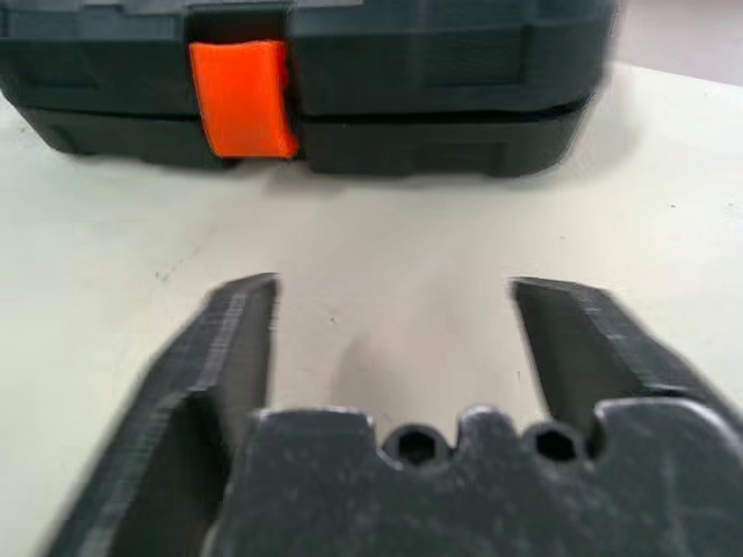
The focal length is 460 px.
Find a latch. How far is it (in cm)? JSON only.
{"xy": [239, 99], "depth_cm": 14.5}
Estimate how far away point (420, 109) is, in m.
0.143
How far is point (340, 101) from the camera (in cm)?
14.5
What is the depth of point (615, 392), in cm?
6.5
